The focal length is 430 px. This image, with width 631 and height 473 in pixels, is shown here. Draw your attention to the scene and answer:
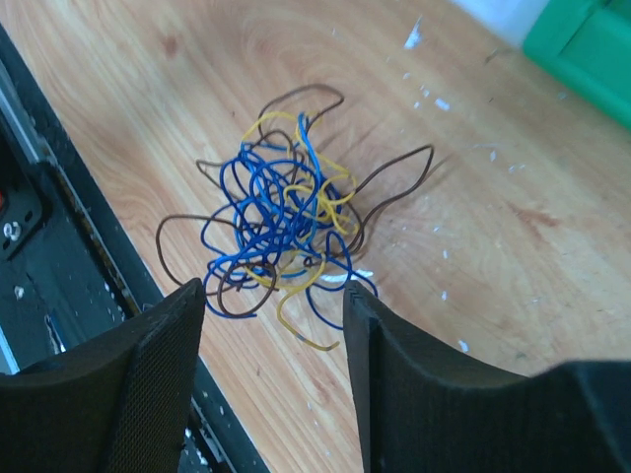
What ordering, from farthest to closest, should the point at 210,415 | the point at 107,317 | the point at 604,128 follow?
the point at 107,317
the point at 210,415
the point at 604,128

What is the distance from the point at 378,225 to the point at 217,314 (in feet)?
0.389

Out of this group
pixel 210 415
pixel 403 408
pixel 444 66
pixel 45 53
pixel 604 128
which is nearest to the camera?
pixel 403 408

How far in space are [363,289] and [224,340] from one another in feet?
0.527

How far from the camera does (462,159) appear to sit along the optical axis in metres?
0.223

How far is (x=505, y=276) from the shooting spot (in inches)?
8.37

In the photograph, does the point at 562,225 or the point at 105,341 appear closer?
the point at 105,341

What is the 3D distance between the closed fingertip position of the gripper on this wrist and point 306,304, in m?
0.104

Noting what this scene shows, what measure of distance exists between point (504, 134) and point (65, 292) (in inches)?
12.79

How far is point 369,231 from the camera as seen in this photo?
23.9 centimetres

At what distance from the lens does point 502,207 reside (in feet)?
0.705

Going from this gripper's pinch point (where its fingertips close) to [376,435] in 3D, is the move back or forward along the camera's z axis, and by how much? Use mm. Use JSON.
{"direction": "back", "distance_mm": 59}

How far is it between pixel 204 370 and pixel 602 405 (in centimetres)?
27.3

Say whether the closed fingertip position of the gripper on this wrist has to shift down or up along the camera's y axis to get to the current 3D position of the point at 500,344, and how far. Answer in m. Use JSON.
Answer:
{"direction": "down", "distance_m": 0.034}

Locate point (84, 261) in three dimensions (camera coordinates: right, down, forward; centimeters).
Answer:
(-18.0, 2.0, 32.0)

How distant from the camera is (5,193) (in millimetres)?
346

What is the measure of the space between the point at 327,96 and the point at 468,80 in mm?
78

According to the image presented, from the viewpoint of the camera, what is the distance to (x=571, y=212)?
8.03 inches

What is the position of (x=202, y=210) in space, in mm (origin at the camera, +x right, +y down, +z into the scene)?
(-76, -18, 281)

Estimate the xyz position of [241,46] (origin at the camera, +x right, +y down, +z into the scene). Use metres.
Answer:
(-0.050, -0.126, 0.278)

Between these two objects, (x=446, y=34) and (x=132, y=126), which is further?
(x=132, y=126)

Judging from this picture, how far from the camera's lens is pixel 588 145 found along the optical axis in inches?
7.99

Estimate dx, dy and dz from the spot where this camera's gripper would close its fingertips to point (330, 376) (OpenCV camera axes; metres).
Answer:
(0.023, 0.061, 0.093)

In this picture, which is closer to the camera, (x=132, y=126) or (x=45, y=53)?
(x=132, y=126)

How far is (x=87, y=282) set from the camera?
1.039 ft

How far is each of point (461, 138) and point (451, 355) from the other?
0.544 feet

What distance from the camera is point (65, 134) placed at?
344 millimetres
